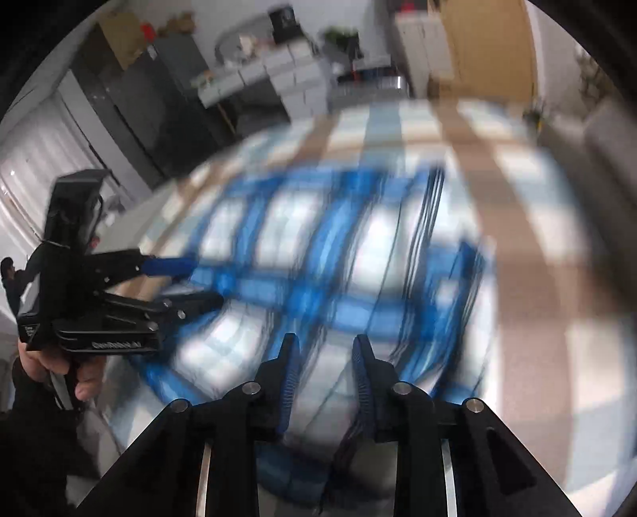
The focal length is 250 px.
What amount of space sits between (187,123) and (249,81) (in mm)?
643

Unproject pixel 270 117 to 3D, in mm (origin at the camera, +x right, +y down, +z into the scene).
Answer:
(-399, -1115, 1448)

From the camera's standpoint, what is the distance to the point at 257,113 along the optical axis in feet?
4.767

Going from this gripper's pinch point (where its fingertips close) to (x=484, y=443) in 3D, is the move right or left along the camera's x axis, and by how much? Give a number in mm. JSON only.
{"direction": "right", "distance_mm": 44}

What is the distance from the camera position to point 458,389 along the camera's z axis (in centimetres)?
10.3

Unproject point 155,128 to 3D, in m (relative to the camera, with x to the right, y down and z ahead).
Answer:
(-1.455, -1.238, 1.416)

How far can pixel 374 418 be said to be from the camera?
67mm

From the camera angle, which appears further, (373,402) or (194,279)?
(194,279)

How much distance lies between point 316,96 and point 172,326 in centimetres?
154.9

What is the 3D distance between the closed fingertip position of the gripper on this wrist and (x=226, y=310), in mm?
93

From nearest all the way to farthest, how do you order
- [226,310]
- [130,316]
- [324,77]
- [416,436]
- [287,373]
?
1. [416,436]
2. [287,373]
3. [130,316]
4. [226,310]
5. [324,77]

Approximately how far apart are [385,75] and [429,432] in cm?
134.7

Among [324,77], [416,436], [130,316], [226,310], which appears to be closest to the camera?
[416,436]

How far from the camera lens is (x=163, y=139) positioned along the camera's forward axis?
1518 millimetres

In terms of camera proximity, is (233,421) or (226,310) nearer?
(233,421)

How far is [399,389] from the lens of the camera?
74 millimetres

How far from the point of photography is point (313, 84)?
1146 mm

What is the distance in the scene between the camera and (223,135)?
5.081ft

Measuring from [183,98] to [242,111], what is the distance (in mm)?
496

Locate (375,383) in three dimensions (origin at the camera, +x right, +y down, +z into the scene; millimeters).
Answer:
(18, 40, 83)

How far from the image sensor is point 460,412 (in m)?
0.062

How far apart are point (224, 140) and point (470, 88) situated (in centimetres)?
168.7

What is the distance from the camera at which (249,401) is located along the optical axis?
6.8cm

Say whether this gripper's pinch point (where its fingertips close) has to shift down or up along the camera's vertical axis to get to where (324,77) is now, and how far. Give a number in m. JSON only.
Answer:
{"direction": "up", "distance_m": 1.209}

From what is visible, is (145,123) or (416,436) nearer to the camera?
(416,436)

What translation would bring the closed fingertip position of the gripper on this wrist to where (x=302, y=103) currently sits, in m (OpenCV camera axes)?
(-0.149, -1.110, 1.136)

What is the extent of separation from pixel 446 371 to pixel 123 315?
204mm
